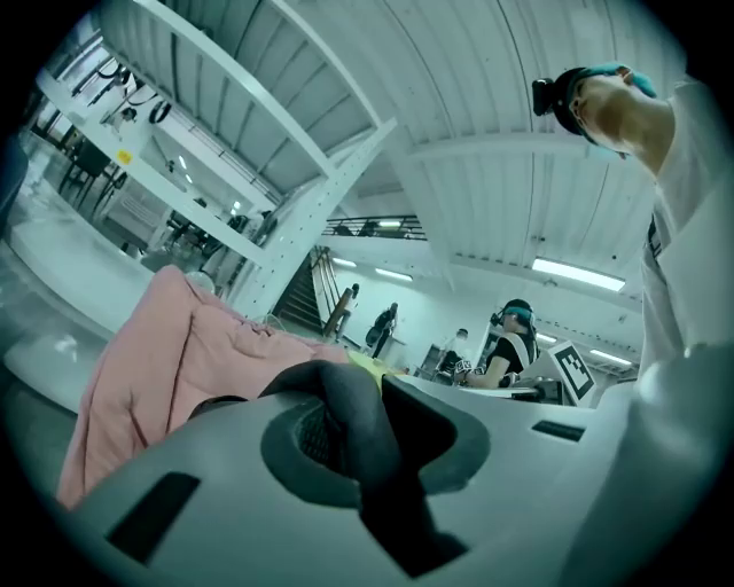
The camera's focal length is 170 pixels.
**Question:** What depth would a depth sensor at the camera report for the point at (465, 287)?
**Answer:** Approximately 3.77 meters.

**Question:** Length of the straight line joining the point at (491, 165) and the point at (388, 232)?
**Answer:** I get 3.43 meters.

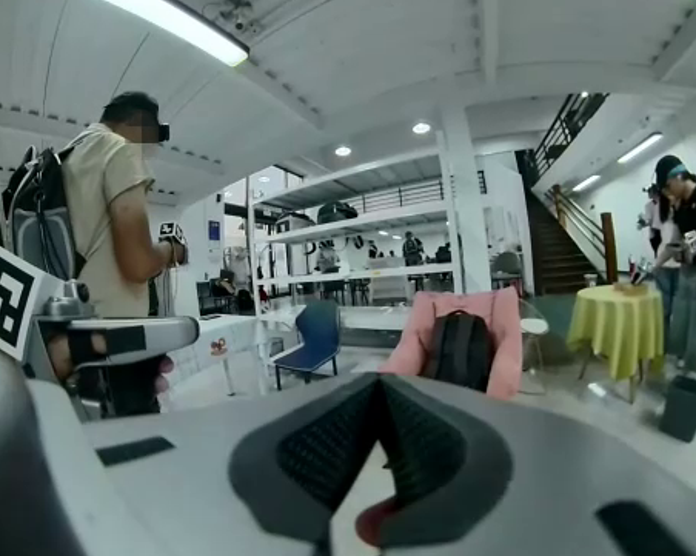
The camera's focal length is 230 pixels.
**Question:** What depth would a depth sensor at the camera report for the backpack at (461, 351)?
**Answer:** Approximately 0.99 meters.

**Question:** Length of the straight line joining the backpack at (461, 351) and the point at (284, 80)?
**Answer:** I get 2.60 meters.

